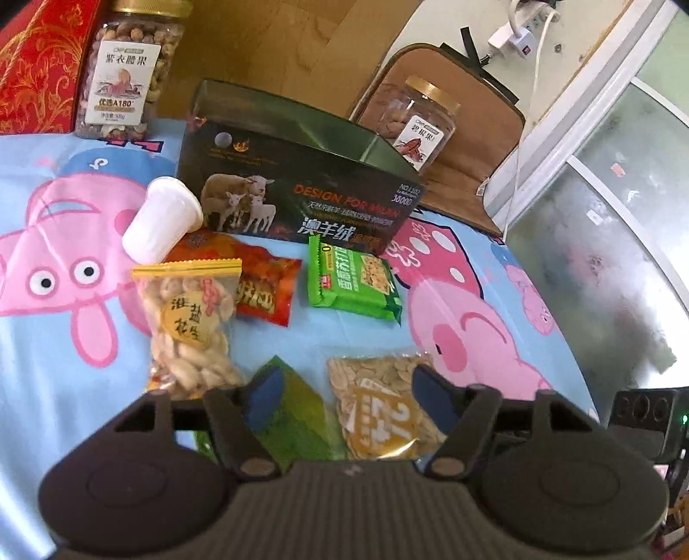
What is the depth value of the red packet at pixel (263, 280)?
approximately 19.5 cm
Which one is farther, camera-wise: the green cracker packet at pixel (353, 280) or the peanut bag at pixel (190, 328)?
the green cracker packet
Does the green-yellow packet at pixel (297, 414) lie beyond 31 cm of the camera? Reply YES or NO.
NO
The surface at (484, 438) and the nut jar at pixel (129, 73): which is further from the camera?
the nut jar at pixel (129, 73)
Let me know the depth of the white cup at pixel (164, 219).
approximately 16.3 cm
Compared with the surface at (463, 269), is the surface at (398, 405) farther from the camera? Reply YES or NO.
NO
